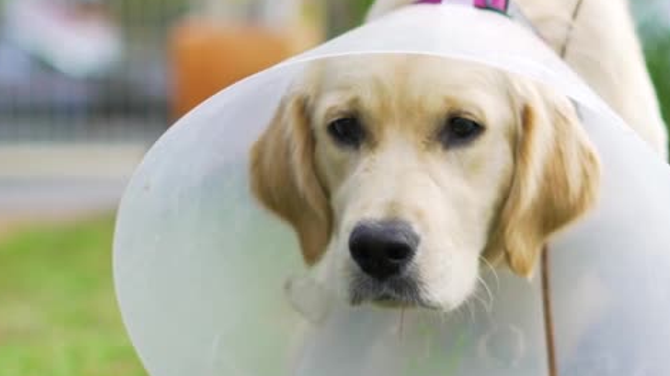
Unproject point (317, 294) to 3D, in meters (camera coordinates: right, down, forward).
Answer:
(-0.05, 0.28, 3.35)

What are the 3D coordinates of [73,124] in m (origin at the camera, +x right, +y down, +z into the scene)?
(-3.11, -0.75, 15.27)

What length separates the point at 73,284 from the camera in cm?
880

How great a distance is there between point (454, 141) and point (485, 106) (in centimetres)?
12

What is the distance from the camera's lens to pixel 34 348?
588 centimetres

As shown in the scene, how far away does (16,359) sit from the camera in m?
5.50

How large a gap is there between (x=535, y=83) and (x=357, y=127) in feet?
1.49

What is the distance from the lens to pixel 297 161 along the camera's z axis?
3.31m

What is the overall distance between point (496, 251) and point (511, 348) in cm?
25

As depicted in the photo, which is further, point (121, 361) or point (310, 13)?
point (310, 13)

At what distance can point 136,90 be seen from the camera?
15368mm

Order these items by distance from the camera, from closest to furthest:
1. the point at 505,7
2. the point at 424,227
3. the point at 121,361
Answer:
1. the point at 424,227
2. the point at 505,7
3. the point at 121,361

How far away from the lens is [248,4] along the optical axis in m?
15.3

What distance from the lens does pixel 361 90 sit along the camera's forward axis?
9.94 ft

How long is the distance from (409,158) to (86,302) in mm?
5628

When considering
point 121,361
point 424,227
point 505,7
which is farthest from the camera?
point 121,361

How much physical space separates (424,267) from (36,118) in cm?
1298

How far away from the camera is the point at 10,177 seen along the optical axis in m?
15.0

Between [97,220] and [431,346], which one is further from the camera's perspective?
[97,220]

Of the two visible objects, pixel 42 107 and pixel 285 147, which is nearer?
pixel 285 147

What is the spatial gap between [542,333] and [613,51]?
31.5 inches

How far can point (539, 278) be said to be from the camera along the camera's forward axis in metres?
3.26

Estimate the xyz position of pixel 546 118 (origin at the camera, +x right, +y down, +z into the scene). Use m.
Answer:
(0.51, -0.17, 3.11)
